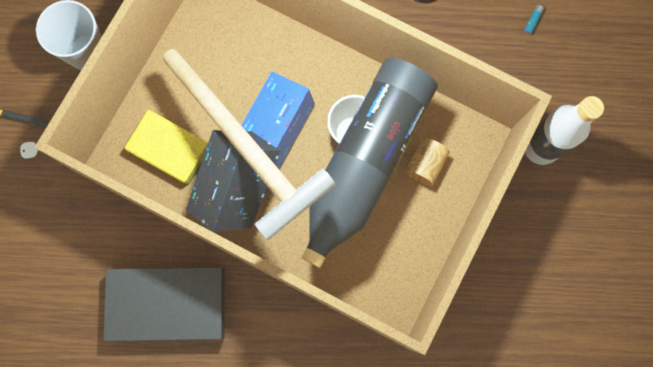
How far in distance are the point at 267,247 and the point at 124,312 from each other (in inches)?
9.27

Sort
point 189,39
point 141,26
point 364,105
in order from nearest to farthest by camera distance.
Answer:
point 364,105
point 141,26
point 189,39

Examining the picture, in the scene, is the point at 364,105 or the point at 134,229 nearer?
the point at 364,105

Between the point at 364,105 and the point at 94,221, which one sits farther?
the point at 94,221

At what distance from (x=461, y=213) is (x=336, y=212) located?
0.852 ft

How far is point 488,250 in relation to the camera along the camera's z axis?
1.20m

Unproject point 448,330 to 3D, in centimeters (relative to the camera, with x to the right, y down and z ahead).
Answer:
(18.8, 22.7, 117.5)

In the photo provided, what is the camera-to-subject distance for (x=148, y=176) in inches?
47.66

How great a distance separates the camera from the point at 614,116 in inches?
48.69

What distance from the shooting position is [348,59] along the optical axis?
4.092ft

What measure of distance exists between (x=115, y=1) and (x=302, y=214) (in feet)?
1.56

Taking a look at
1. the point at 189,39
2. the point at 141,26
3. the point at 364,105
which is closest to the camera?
the point at 364,105

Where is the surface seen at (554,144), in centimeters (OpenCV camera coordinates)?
(33.1, -5.7, 110.4)

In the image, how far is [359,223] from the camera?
1053mm

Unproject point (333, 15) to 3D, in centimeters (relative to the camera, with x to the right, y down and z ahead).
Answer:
(1.1, -25.5, 115.7)

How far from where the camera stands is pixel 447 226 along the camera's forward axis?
120.0 centimetres

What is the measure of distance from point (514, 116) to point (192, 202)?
0.51 m

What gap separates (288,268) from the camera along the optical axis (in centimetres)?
118.7

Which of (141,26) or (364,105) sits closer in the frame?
(364,105)

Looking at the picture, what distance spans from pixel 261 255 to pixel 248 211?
0.386ft

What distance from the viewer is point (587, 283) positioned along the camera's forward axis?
3.901 feet

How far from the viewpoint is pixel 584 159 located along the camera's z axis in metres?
1.22

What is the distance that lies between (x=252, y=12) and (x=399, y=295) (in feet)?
1.70
